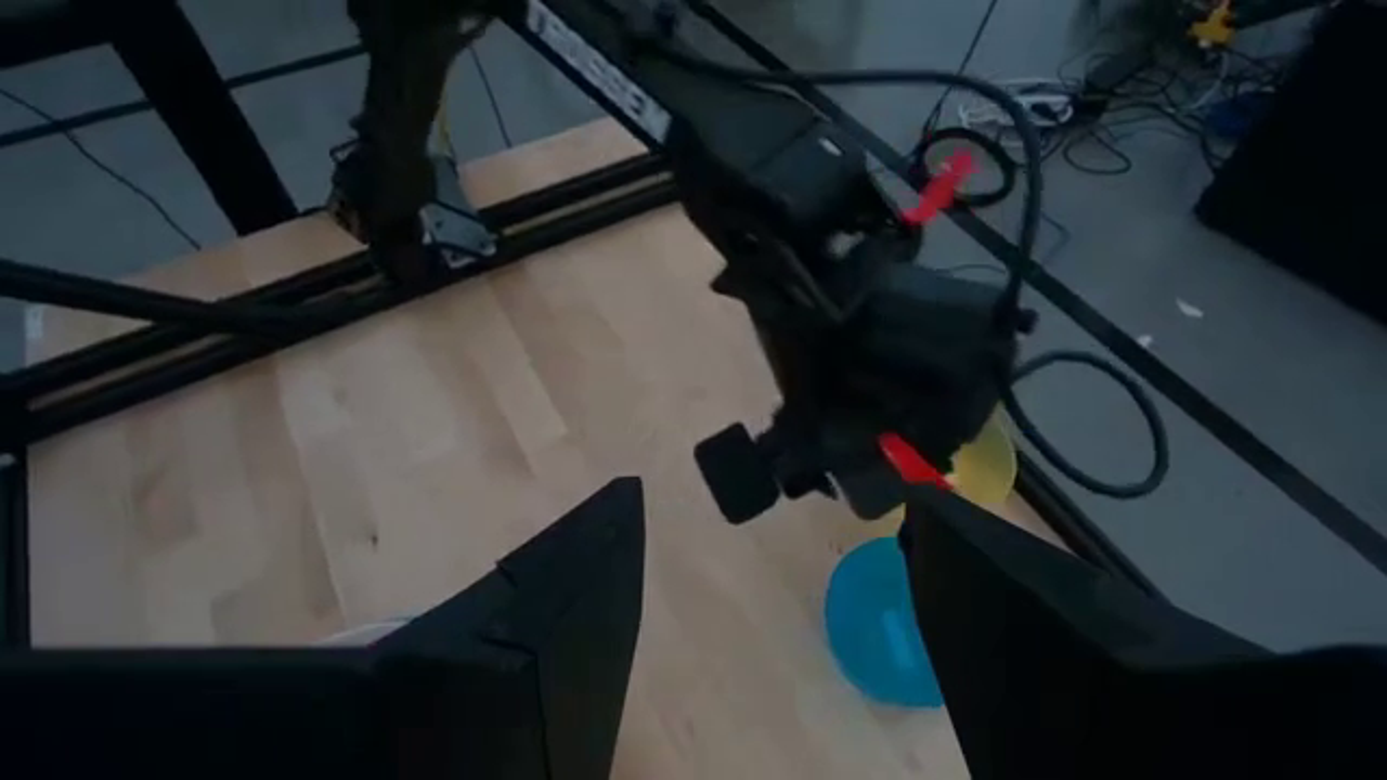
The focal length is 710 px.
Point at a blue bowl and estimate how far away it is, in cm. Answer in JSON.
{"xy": [870, 614], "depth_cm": 52.3}
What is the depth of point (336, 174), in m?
0.605
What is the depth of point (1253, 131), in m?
1.676
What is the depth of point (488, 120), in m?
2.190
